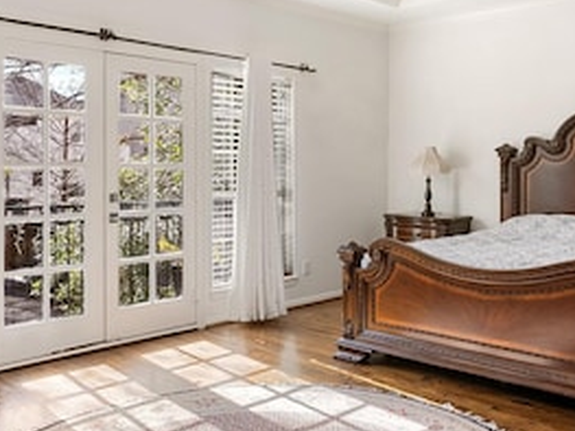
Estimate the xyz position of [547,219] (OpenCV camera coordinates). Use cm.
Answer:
(194, 3, 476)

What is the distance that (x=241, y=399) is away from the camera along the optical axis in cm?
347

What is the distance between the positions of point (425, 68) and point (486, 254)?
8.54 feet

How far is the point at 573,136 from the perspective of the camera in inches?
193

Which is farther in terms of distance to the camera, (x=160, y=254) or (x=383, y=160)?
(x=383, y=160)

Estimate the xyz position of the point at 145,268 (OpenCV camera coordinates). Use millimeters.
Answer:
(-953, 347, 4709)

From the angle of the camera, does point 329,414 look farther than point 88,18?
No

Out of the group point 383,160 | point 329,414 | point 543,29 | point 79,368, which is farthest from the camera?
point 383,160

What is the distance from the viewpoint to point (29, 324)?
13.8 ft

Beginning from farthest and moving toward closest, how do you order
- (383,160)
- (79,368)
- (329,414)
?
(383,160), (79,368), (329,414)

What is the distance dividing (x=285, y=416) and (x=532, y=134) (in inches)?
129

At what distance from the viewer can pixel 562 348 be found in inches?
125

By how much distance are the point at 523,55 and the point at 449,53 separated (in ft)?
2.38

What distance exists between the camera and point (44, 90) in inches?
163

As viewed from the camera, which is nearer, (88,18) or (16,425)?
(16,425)

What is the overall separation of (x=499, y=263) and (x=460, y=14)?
2841mm

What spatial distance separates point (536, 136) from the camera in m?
5.18

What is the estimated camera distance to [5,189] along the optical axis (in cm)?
402

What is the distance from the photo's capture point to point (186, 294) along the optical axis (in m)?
4.94

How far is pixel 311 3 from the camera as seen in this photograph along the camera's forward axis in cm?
537

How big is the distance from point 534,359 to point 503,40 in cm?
308

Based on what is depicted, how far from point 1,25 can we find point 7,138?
0.65 m

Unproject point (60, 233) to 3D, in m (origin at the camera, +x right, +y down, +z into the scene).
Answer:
(-1.38, 0.09, 4.27)
